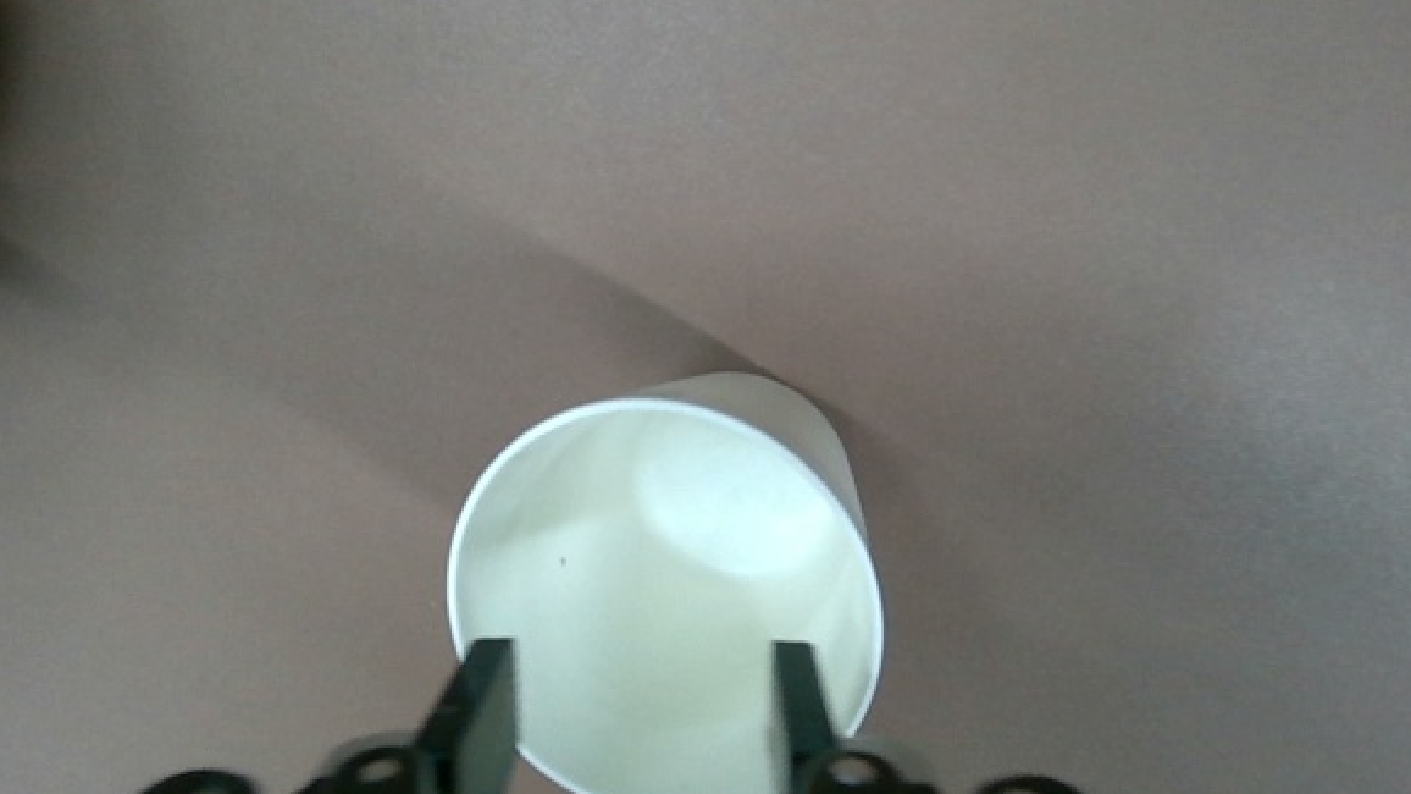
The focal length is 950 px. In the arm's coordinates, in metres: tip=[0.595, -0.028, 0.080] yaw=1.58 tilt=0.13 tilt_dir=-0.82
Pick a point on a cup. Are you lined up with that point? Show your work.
Cup: pixel (667, 555)
Spot straight below the gripper: (680, 579)
Error right in the picture ~ -0.005 m
Error up in the picture ~ 0.002 m
Picture right, in the arm's axes = (cos(yaw), sin(yaw)) = (cos(1.58), sin(1.58)) = (-0.009, 1.000)
Picture up, in the arm's axes = (-sin(yaw), cos(yaw)) = (-1.000, -0.009)
Move = error right * picture right + error up * picture up = -0.005 * (-0.009, 1.000) + 0.002 * (-1.000, -0.009) = (-0.002, -0.005) m
Goal = tip + move = (0.595, -0.028) + (-0.002, -0.005) = (0.593, -0.033) m
Distance to move = sqrt((-0.002)**2 + (-0.005)**2) = 0.005 m
Lined up (within 0.02 m)? 0.005 < 0.02, so yes
